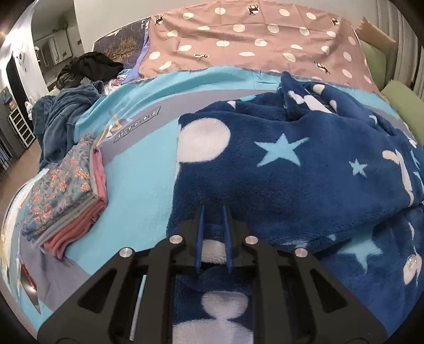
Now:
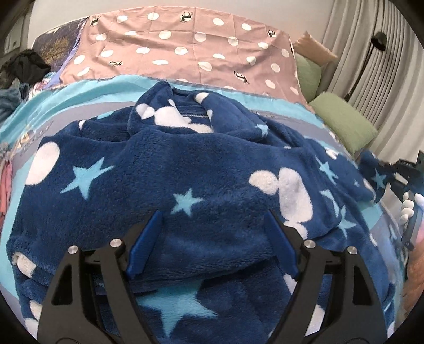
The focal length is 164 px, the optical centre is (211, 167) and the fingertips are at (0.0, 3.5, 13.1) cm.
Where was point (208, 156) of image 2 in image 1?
[359, 136]
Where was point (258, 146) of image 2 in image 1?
[377, 132]
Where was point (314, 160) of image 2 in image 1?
[407, 147]
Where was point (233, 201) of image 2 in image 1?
[383, 166]
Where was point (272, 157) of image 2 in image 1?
[387, 141]
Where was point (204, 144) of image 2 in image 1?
[355, 127]
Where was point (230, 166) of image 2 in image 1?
[370, 145]
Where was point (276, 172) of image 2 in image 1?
[394, 151]
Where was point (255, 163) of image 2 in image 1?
[381, 145]
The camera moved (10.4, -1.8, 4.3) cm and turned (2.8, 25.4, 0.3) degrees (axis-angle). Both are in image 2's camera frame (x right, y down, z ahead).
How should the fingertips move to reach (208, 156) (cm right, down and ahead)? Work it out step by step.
Match in image 1: (359, 136)
Lens distortion: too large to triangulate
Estimated depth ≈ 14.6 cm
Right of the camera = (x - centre x) * depth / focal length = (208 - 211) * 14.6 / 164 = -0.3 cm
Down from the camera = (y - centre y) * depth / focal length = (156 - 167) * 14.6 / 164 = -1.0 cm
Offset = (right, down, depth) - fingertips = (-0.3, -1.0, 14.6) - (0.0, 3.5, 13.1) = (-0.3, -4.5, 1.5) cm
Would closing now pinch that exact spot? no
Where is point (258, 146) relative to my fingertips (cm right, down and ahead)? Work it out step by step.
Match in image 1: (377, 132)
Lens distortion: too large to triangulate
Estimated depth ≈ 17.7 cm
Right of the camera = (x - centre x) * depth / focal length = (258 - 211) * 17.7 / 164 = 5.1 cm
Down from the camera = (y - centre y) * depth / focal length = (146 - 167) * 17.7 / 164 = -2.3 cm
Offset = (right, down, depth) - fingertips = (5.1, -2.3, 17.7) - (0.0, 3.5, 13.1) = (5.1, -5.8, 4.6) cm
Would closing now pinch that exact spot? no
